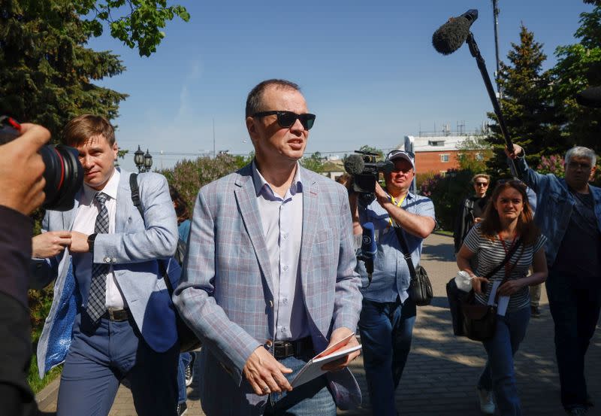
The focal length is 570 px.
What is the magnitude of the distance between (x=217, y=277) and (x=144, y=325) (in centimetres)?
65

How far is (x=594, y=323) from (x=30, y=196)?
193 inches

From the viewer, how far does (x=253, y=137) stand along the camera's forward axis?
8.94 feet

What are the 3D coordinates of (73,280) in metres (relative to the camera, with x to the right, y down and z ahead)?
(-1.21, 0.39, 3.06)

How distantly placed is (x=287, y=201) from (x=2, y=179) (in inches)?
60.9

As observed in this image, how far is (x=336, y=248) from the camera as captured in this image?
270cm

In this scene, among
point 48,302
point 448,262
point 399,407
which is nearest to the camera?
point 399,407

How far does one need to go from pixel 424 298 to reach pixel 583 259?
60.6 inches

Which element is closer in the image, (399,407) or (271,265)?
(271,265)

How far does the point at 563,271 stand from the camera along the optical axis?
4.86 m

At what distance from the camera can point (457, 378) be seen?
5.86 meters

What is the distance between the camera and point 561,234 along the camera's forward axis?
16.0 ft

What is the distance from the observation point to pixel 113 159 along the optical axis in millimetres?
3188

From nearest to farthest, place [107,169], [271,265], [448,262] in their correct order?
[271,265] < [107,169] < [448,262]

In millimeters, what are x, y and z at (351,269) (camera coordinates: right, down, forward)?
(252, 306, 2844)

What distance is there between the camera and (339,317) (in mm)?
2643

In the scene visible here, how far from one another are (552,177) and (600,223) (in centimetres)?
56

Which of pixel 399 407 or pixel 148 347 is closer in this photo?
pixel 148 347

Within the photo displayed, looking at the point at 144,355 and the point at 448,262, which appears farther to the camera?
the point at 448,262

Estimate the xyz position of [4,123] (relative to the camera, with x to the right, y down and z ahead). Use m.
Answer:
(-0.73, -0.21, 1.42)

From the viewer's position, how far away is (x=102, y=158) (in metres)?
3.07

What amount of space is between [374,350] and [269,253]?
197 cm

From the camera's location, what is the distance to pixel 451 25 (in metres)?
3.62
